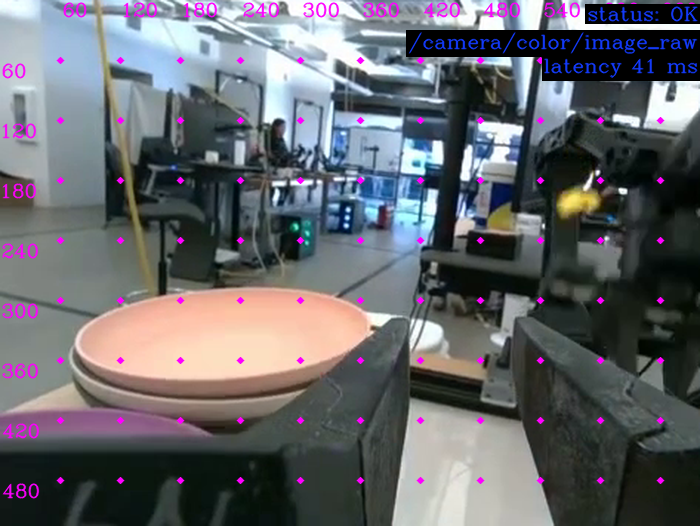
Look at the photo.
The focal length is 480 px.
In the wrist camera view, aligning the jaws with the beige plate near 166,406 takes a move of 0.148 metres left and 0.107 metres down.
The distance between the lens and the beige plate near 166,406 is 0.260 metres.
